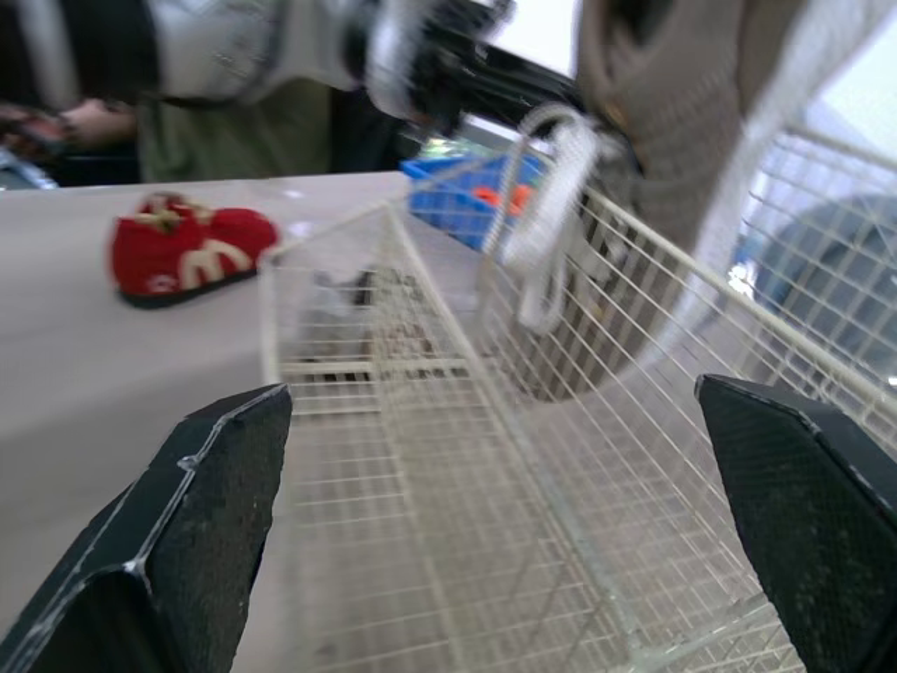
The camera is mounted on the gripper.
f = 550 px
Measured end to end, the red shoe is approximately 12 centimeters.
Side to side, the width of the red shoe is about 8 centimeters.
